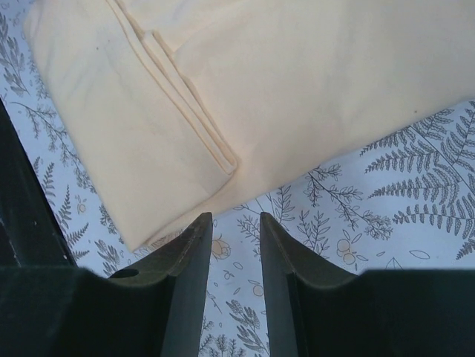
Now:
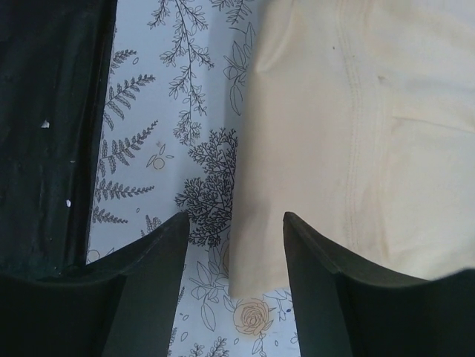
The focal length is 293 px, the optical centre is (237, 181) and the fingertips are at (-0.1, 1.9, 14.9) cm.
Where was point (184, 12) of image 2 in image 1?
[43, 115]
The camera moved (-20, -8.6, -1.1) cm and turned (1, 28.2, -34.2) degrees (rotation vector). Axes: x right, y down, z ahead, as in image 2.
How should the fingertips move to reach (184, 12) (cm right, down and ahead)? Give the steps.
Match in image 1: (43, 115)
Lens distortion: small
With the camera's turn undone = (43, 115) rotated by (-1, -28.2, 34.2) degrees = (-137, -132)
Disparity in x = -137 - 184 = -321 px
Pixels from centre = -137 - 237 = -374 px
Depth = (focal length × move right - pixels from centre × move ahead) / disparity = (293 × (-20) - (-374) × (-1.1)) / (-321) = (-5860 - 411.4) / (-321) = -6271.4 / (-321) = 19.5 cm
Right of the camera ≈ -3.6 cm
Down from the camera ≈ -11.4 cm
Offset = (right, down, depth) - fingertips = (-3.6, -11.4, 19.5) - (-0.1, 1.9, 14.9) = (-3.5, -13.3, 4.6) cm
Between the fingers? no
